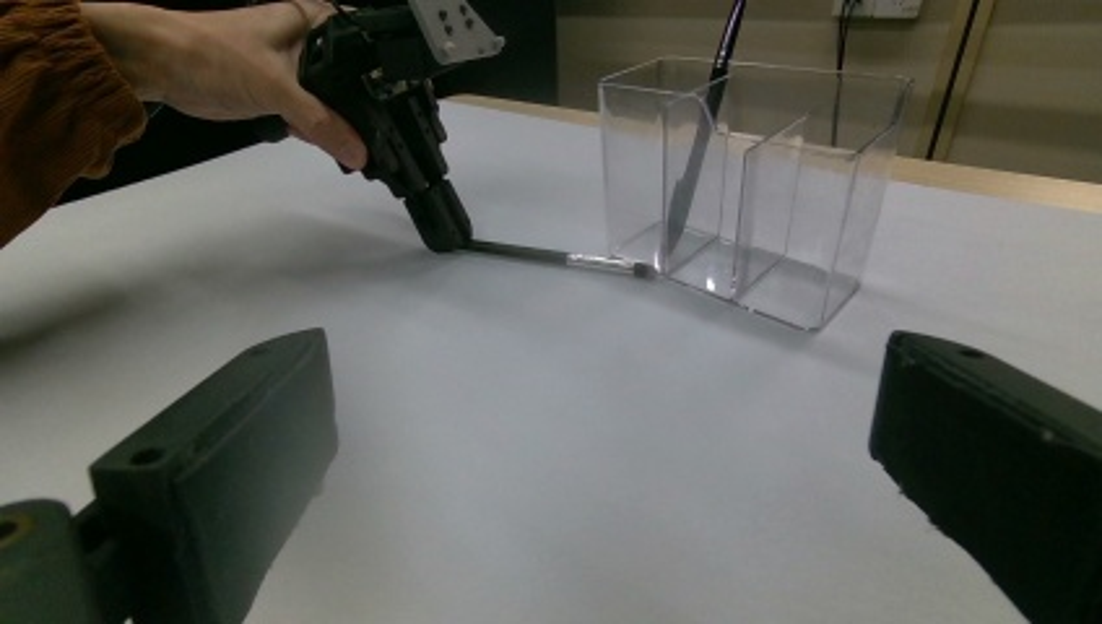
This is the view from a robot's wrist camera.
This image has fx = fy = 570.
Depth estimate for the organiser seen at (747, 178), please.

~241 mm

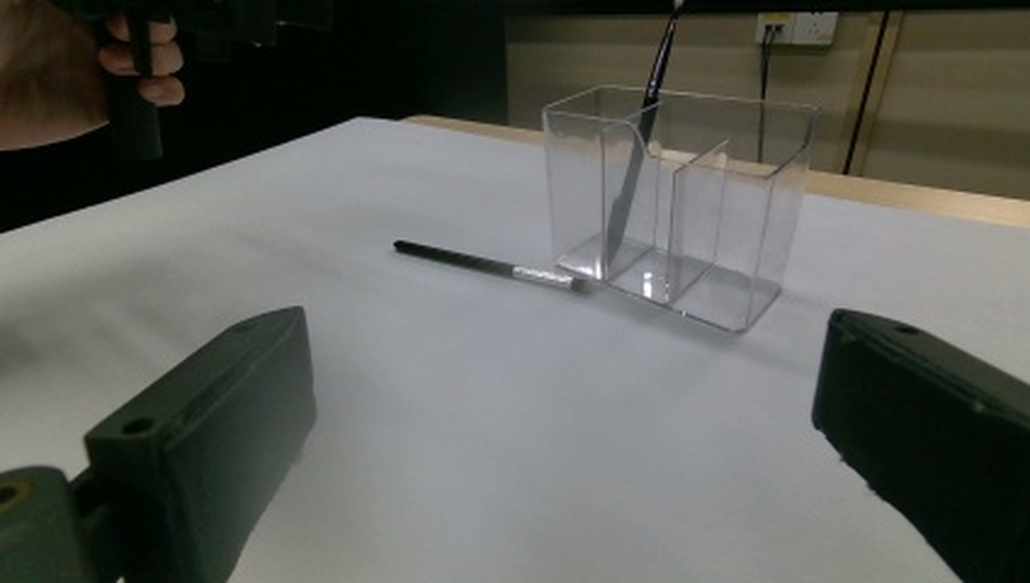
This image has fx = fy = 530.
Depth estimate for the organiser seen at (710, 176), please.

~236 mm

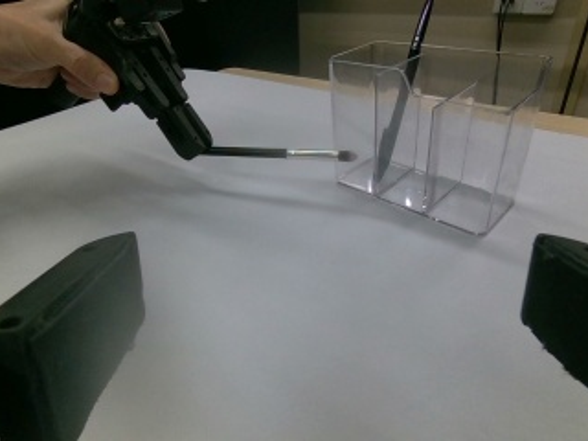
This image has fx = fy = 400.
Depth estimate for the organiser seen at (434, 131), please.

~244 mm

